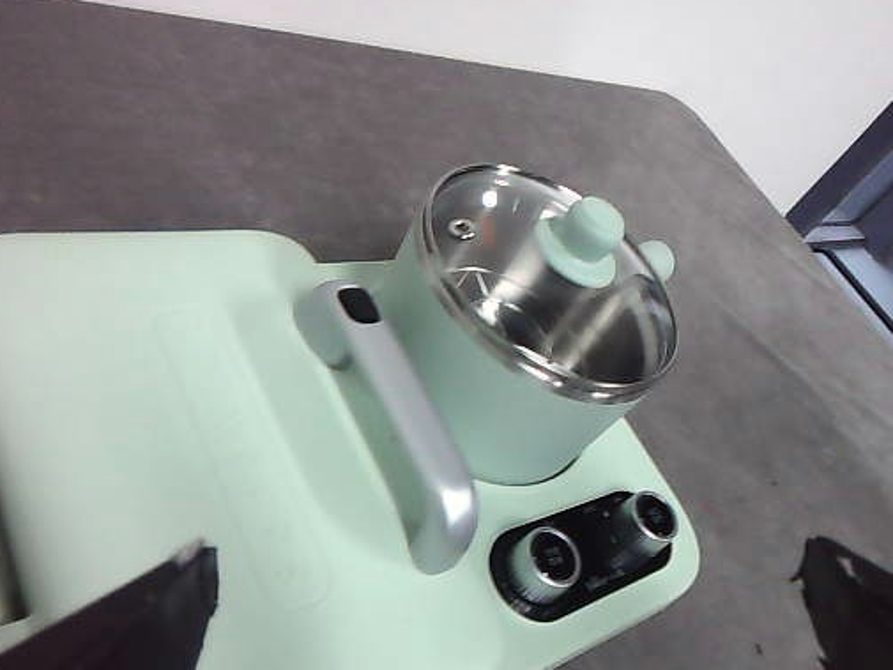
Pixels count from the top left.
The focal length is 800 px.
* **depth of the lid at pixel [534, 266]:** 42.3 cm
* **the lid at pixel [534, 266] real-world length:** 15.3 cm
